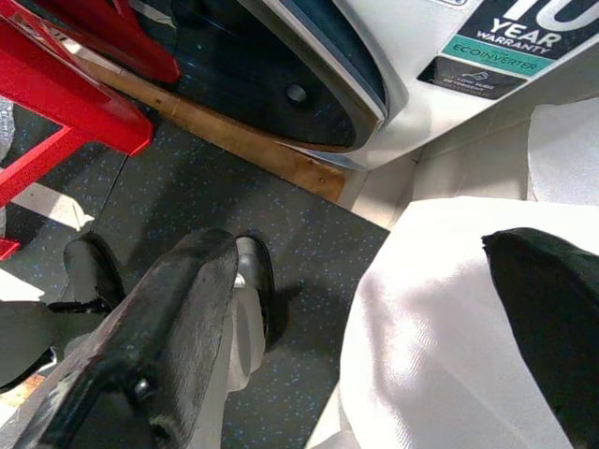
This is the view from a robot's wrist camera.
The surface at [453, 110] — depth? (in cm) 25.6 cm
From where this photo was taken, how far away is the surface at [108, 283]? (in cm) 59.2 cm
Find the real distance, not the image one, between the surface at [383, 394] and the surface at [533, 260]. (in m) 0.146 m
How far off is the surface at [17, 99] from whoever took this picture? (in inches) 15.1 in
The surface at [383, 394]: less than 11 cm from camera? no
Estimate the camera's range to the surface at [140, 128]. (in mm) 587 mm
